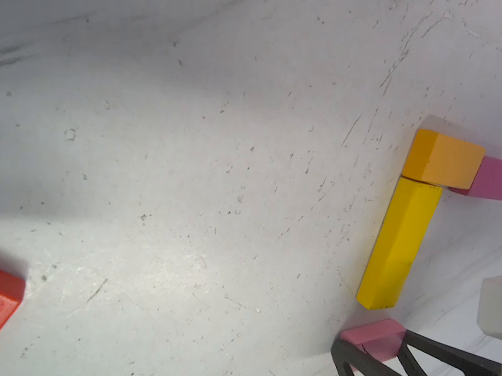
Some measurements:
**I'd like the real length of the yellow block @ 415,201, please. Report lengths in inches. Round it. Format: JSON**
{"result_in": 3}

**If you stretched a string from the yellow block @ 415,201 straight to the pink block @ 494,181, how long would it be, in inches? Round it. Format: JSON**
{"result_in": 3}

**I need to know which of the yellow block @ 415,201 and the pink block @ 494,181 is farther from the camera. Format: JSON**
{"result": "pink block"}

